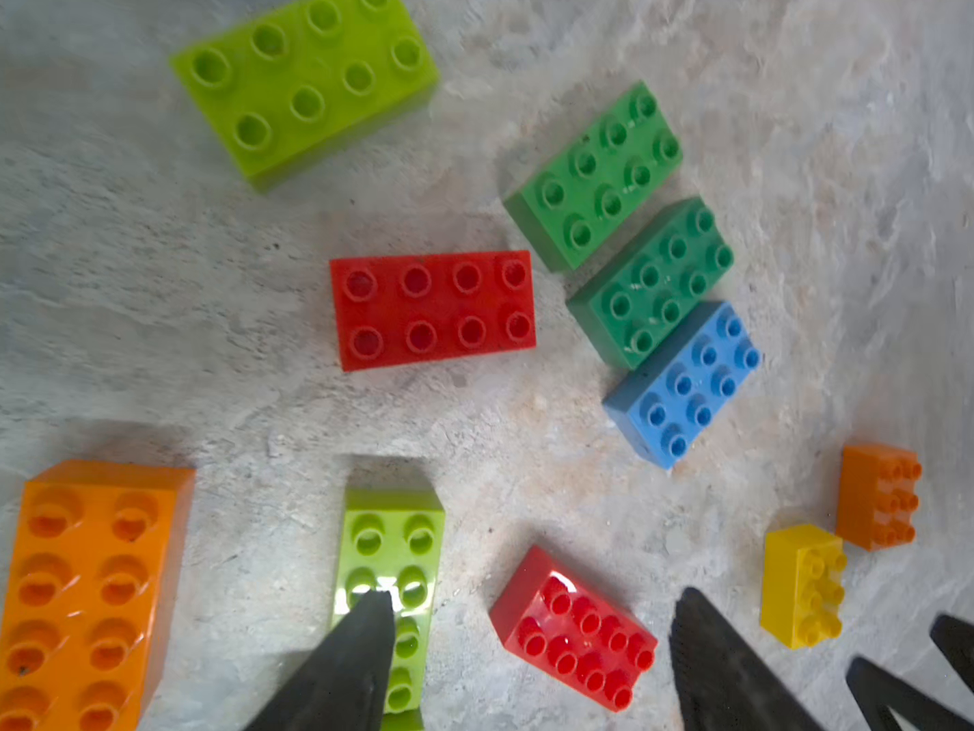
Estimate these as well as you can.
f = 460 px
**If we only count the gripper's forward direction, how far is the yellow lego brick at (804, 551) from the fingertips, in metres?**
0.089 m

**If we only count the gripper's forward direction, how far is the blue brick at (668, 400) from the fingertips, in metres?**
0.087 m

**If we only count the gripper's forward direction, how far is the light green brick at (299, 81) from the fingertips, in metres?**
0.078 m

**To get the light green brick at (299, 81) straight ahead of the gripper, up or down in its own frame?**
Up

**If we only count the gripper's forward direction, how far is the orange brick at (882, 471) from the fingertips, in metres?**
0.116 m

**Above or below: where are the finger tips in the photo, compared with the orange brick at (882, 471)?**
Below

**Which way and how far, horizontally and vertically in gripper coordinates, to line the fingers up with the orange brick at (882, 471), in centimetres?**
17.5 cm to the right; 6.9 cm down

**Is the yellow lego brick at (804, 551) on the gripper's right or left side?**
Right

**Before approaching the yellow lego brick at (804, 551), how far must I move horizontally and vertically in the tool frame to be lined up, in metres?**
0.128 m to the right; 0.091 m down

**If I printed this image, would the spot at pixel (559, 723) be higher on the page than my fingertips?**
No

